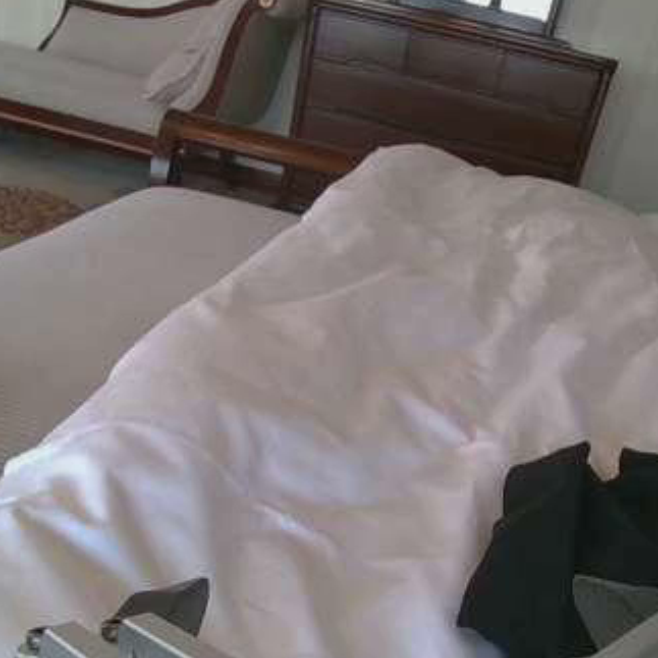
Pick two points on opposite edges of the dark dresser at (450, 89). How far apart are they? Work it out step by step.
True size ≈ 111.8 cm
Opposite edges: (303, 66), (598, 113)
Size in the image = √((598 − 303)² + (113 − 66)²) = 299 px
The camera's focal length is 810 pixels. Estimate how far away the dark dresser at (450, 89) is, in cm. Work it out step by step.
Depth = focal length × true size ÷ size in the image = 810 × 111.8 ÷ 299 = 302.9 cm
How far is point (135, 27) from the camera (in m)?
3.427
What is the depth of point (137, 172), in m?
3.503
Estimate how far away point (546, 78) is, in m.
2.916
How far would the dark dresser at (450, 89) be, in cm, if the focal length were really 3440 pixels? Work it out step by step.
Depth = focal length × true size ÷ size in the image = 3440 × 111.8 ÷ 299 = 1286.3 cm
